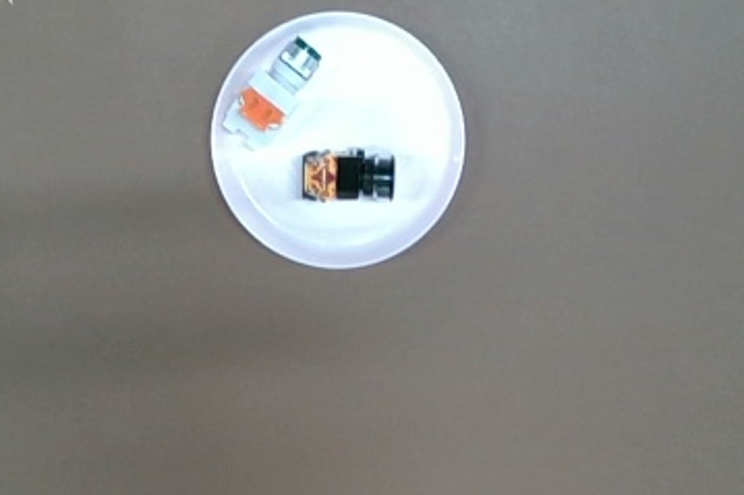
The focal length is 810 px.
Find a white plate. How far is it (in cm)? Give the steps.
Location: (382, 96)
Edge pixels: (337, 13), (337, 268)
Size in pixels = 268 - 13 = 255 px
Real size ≈ 18.4 cm
Distance from the camera = focal length × real size / size in pixels = 810 × 18.4 / 255 = 58.4 cm
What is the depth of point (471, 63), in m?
0.584
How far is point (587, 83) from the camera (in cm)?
58.6
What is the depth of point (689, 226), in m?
0.609
